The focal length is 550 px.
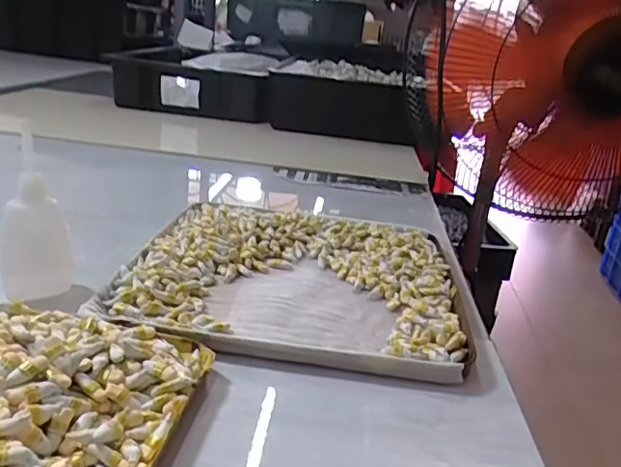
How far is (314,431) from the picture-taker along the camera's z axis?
0.912 feet

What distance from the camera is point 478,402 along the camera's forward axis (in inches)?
12.23

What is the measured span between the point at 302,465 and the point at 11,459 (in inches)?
4.73

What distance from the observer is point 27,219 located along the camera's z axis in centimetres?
35.2

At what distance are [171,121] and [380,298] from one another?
2.334ft

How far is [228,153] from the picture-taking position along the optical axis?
3.369ft

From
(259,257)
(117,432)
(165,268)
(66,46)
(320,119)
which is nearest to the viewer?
(117,432)

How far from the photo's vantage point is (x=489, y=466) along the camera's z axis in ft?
0.874

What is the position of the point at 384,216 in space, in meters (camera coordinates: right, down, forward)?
(0.094, -0.021, 0.704)

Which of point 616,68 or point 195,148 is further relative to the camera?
point 195,148

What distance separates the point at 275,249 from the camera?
46.8 cm

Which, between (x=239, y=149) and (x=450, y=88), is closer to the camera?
(x=450, y=88)

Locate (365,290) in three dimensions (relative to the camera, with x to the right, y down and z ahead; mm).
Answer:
(42, 44, 423)

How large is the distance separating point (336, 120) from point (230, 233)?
1.760 ft

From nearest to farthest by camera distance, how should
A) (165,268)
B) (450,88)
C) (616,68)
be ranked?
(165,268) → (616,68) → (450,88)

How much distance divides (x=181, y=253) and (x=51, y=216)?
96mm

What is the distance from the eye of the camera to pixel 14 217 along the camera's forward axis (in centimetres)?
35.0

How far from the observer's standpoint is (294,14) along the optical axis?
1.415m

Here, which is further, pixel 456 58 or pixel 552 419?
pixel 552 419

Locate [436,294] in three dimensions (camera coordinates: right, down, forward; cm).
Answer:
(9.4, 4.6, 41.3)

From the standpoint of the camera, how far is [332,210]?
2.366 feet

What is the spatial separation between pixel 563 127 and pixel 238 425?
25.90 inches

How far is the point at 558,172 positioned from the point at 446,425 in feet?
1.771
